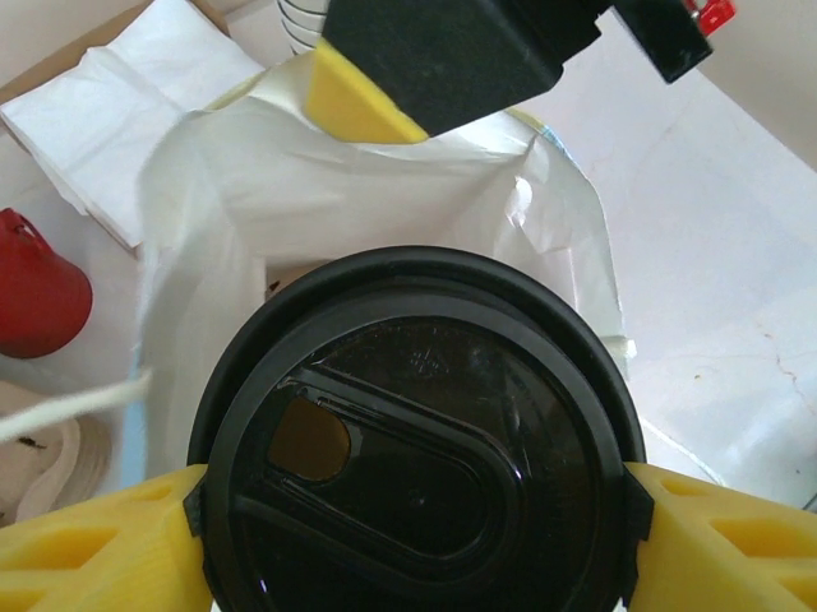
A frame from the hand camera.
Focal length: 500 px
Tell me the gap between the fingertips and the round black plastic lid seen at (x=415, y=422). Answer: 16 mm
